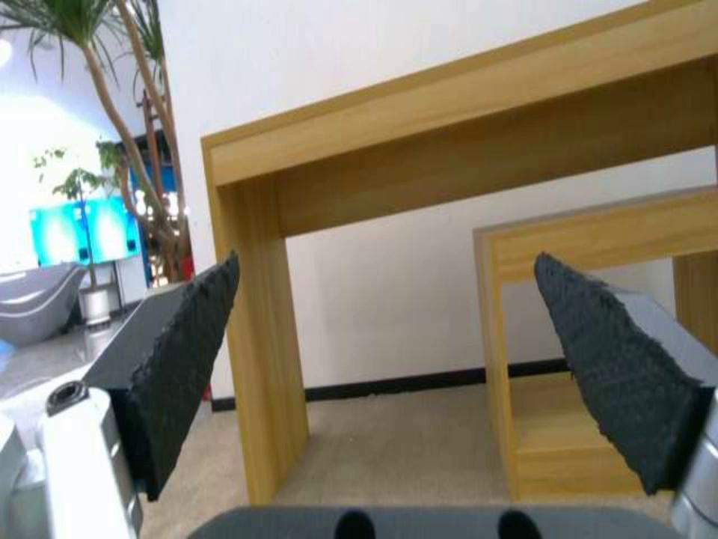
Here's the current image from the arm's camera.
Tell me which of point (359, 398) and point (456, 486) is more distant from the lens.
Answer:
It's point (359, 398).
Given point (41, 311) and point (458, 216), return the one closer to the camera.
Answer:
Point (458, 216) is closer to the camera.
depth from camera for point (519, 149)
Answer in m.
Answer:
It's roughly 1.06 m from the lens.
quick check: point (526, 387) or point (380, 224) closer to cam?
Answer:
Closer: point (526, 387)
